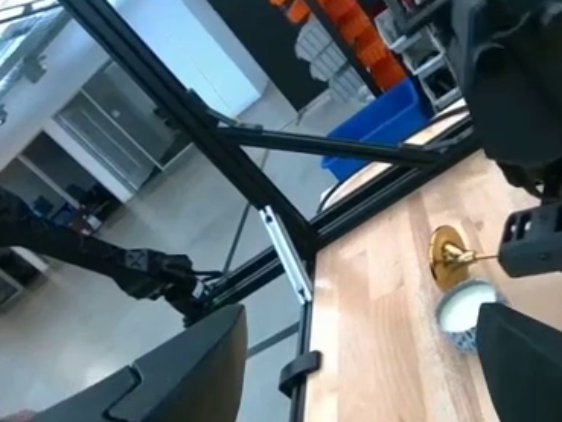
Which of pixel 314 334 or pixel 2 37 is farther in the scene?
pixel 2 37

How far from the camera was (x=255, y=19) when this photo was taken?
4421 mm

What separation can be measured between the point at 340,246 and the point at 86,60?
4713mm

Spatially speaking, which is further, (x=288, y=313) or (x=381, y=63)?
(x=381, y=63)

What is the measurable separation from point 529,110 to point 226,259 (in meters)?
3.252

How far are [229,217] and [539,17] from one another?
380.5cm

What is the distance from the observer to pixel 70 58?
4758 millimetres

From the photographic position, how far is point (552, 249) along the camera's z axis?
0.246 meters

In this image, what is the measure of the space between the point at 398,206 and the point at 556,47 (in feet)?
1.659

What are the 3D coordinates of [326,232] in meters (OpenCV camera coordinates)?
(0.070, 0.033, 0.740)

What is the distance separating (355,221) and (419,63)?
1690mm

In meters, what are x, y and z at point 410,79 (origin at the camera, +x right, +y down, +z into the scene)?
(0.609, -0.610, 2.303)

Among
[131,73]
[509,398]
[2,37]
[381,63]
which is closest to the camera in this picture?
[509,398]

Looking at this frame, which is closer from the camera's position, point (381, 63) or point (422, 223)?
point (422, 223)

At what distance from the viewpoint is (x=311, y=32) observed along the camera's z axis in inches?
104.52

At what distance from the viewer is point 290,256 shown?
0.690 metres

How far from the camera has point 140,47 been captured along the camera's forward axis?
64.0cm

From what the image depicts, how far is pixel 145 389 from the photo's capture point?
0.066 m

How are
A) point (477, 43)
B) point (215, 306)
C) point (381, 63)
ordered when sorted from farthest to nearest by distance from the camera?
1. point (381, 63)
2. point (215, 306)
3. point (477, 43)

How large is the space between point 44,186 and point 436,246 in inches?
202.79

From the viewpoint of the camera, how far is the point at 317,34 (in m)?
2.636

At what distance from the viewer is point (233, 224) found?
12.409 feet

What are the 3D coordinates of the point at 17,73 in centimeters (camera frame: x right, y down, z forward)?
(-240.2, -124.6, 472.8)
